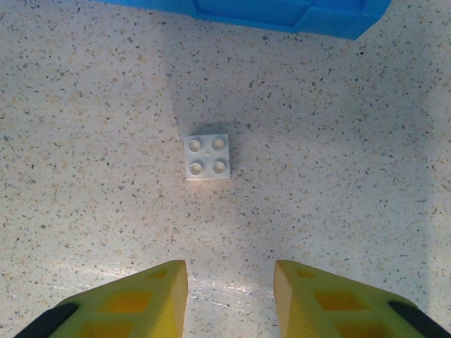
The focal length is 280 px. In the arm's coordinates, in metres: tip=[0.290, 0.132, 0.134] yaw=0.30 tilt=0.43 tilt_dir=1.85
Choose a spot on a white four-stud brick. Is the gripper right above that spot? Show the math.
White four-stud brick: at (207, 156)
Going straight down, the gripper lands at: (228, 211)
Gap right in the picture ≈ -0.015 m
Gap up in the picture ≈ 0.042 m
Picture right, in the arm's axes = (cos(yaw), sin(yaw)) = (cos(0.30), sin(0.30)) = (0.955, 0.296)
Picture up, in the arm's axes = (-sin(yaw), cos(yaw)) = (-0.296, 0.955)
Move = gap right × picture right + gap up × picture up = -0.015 × (0.955, 0.296) + 0.042 × (-0.296, 0.955) = (-0.027, 0.036) m
Target = tip + move = (0.290, 0.132) + (-0.027, 0.036) = (0.263, 0.168) m
Distance to move = √((-0.027)² + 0.036²) = 0.045 m
Lined up (within 0.02 m)? 0.045 ≥ 0.02, so no
